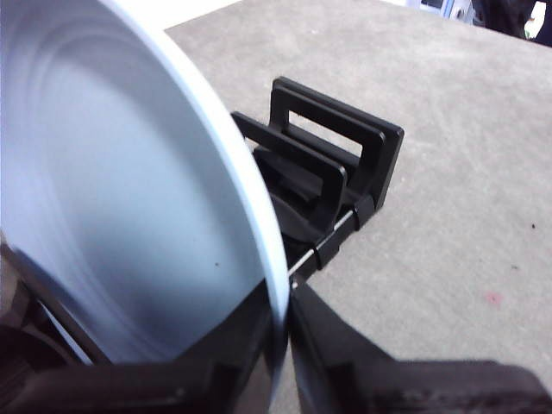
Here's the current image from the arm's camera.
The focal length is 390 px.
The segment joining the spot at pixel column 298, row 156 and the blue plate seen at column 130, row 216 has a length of 0.14 metres.
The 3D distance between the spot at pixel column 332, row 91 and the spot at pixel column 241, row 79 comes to 0.11 metres.
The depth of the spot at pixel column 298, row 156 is 0.27 metres.
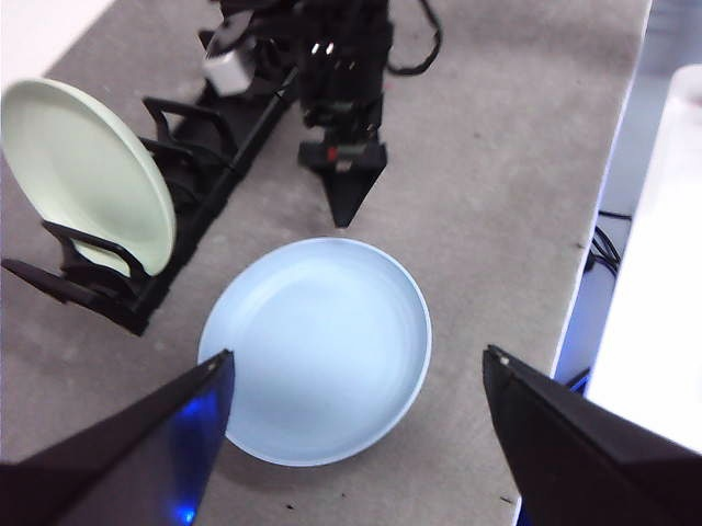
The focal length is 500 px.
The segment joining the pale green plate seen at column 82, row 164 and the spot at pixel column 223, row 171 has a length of 0.13 metres.
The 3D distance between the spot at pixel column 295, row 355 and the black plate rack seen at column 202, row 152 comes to 0.25 metres.
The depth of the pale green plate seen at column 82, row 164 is 0.47 metres.
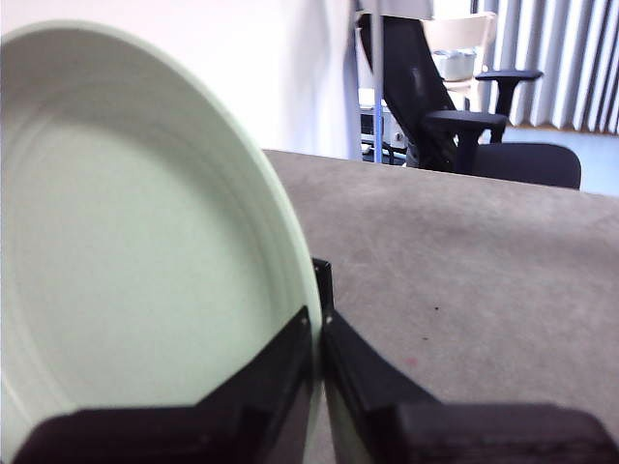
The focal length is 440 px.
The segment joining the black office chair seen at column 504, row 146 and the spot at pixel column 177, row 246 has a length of 1.73 metres.
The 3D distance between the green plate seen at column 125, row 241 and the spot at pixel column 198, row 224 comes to 0.03 metres.
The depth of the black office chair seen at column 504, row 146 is 1.68 metres.
